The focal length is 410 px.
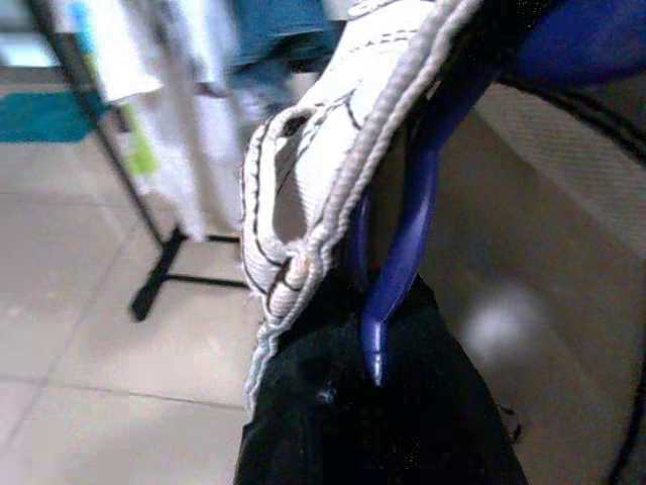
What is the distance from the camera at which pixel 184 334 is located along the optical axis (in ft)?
2.927

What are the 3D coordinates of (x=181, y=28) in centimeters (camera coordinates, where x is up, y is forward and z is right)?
(24.7, 47.2, -16.5)

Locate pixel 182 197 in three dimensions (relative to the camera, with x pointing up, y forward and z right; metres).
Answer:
(0.079, 0.748, -0.259)

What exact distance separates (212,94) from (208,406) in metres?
0.587

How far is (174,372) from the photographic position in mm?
843

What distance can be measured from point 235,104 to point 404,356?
522 mm

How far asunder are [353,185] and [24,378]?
105.9cm

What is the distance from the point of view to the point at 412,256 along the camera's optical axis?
63 mm

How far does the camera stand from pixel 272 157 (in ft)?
0.235

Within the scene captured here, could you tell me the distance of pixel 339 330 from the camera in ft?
0.214

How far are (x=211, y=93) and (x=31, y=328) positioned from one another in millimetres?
772

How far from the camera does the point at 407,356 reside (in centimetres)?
6.3

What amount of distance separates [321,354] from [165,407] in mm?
856

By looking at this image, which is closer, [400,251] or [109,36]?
[400,251]

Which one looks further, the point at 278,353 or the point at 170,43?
the point at 170,43

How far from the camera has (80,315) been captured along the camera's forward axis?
0.940 meters

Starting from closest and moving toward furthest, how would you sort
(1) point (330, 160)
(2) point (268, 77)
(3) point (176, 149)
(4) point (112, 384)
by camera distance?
1. (1) point (330, 160)
2. (2) point (268, 77)
3. (3) point (176, 149)
4. (4) point (112, 384)

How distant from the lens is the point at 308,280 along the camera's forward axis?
0.066m

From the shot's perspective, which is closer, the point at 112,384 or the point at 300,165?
the point at 300,165

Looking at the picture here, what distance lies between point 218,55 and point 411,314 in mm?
499

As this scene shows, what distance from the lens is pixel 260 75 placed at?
43.0 cm

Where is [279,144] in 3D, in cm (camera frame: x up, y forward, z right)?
(1.7, 7.1, -0.8)

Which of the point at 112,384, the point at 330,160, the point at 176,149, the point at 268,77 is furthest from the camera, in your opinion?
the point at 112,384
